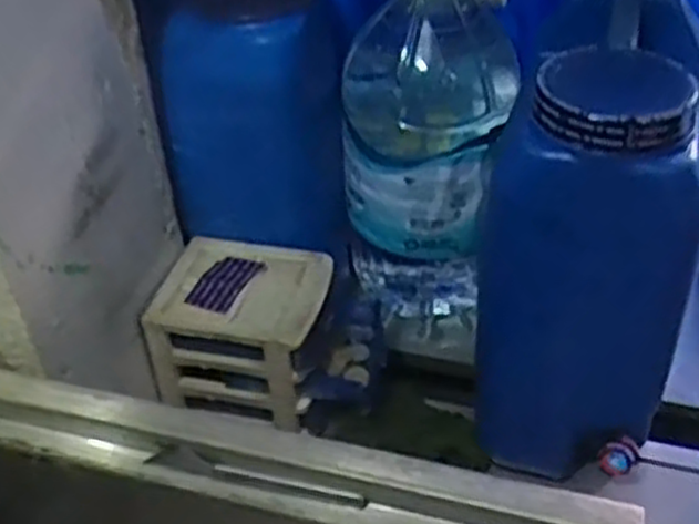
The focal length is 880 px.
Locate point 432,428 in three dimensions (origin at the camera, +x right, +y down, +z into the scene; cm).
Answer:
(8.5, 17.0, 89.3)

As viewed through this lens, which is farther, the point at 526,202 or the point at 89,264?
the point at 89,264

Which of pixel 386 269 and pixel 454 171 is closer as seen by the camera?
pixel 454 171

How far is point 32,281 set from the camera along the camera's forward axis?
0.69m

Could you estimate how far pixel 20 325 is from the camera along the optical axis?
0.69 m

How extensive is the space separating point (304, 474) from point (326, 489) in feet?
0.06

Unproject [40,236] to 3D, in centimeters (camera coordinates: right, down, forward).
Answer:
(-24.0, -2.0, 69.1)

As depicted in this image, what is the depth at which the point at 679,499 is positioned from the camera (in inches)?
33.87

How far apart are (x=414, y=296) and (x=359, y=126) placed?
22.5 cm

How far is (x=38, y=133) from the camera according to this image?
0.67 meters

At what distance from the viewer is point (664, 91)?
65.5cm

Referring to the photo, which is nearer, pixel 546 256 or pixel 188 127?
pixel 546 256

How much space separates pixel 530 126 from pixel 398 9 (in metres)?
0.27

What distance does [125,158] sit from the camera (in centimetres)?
80.0

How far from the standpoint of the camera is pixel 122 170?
797 mm

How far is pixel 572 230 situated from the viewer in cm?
67.9

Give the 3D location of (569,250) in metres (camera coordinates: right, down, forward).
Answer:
(0.177, -0.009, 0.696)

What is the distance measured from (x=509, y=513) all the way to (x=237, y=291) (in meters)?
0.40

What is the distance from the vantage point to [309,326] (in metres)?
0.86

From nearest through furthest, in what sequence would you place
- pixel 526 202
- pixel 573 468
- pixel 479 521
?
1. pixel 479 521
2. pixel 526 202
3. pixel 573 468

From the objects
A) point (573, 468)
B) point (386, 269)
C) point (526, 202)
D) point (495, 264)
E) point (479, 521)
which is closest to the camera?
point (479, 521)

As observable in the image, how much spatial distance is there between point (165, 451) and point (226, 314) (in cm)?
23.7

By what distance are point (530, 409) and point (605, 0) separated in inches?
15.14
